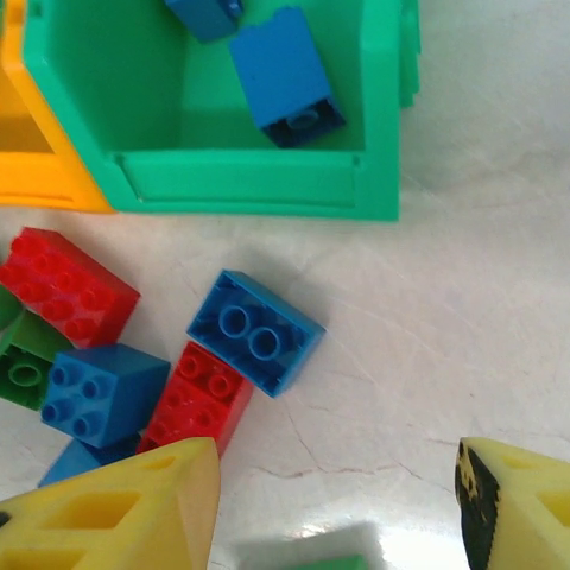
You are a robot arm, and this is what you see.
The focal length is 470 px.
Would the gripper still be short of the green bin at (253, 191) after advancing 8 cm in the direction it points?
Yep.

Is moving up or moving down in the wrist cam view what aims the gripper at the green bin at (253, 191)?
up

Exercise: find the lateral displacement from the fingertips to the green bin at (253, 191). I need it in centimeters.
left: 3.0

